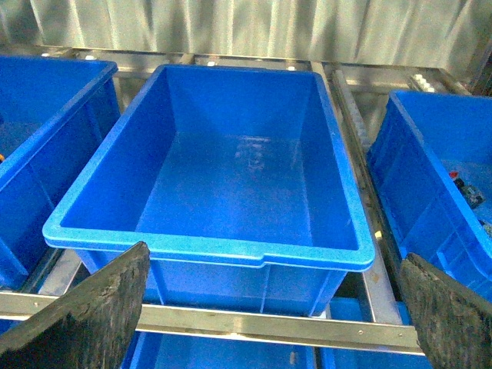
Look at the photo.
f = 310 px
Would you say the empty box at (208, 247) is left or right of the gripper?
Left
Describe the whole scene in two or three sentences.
An empty blue open-topped bin sits in the centre on a metal frame, with parts of other blue bins to its left and right. The bin on the right holds a few small items near the edge of the view. Dark gripper parts poke in at the lower left and lower right corners.
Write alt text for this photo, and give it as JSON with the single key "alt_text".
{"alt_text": "Empty blue bin on a metal frame between two other blue bins, seen from above with dark gripper parts in the lower corners"}
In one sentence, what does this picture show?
It shows a view from above of blue bins held in a metal frame, with an empty one in the middle and two dark gripper parts in the lower corners.
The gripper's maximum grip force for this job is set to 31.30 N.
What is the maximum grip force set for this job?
The maximum grip force is set to 31.30 N.
